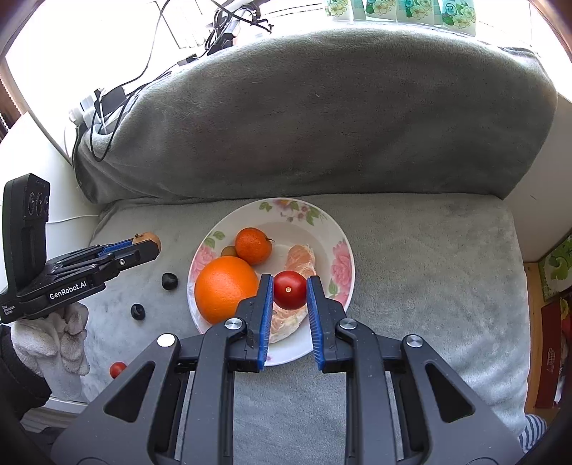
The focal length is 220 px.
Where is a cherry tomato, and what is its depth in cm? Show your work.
Location: (289, 284)
Endpoints: (289, 270), (289, 309)
Span in the image = 309 - 270 = 39 px
Actual span: about 2.4 cm
Depth = focal length * actual span / span in the image = 220 * 2.4 / 39 = 13.5 cm
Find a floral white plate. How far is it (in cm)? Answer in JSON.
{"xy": [290, 221], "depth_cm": 24.8}
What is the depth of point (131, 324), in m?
0.251
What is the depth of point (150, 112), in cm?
18.7
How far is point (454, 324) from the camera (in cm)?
15.4
